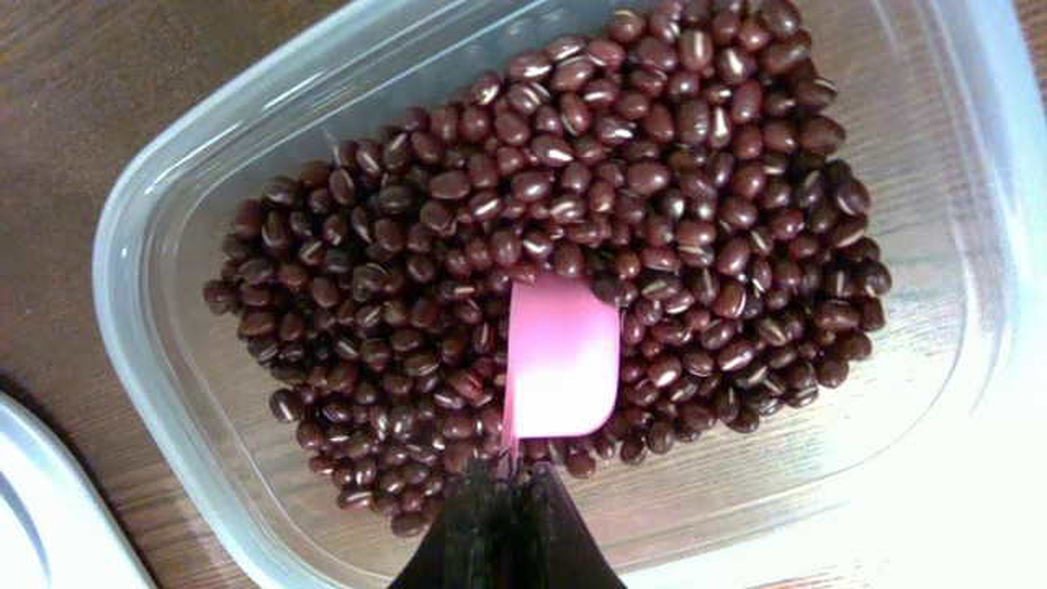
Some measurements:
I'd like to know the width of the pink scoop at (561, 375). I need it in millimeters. ~22 mm
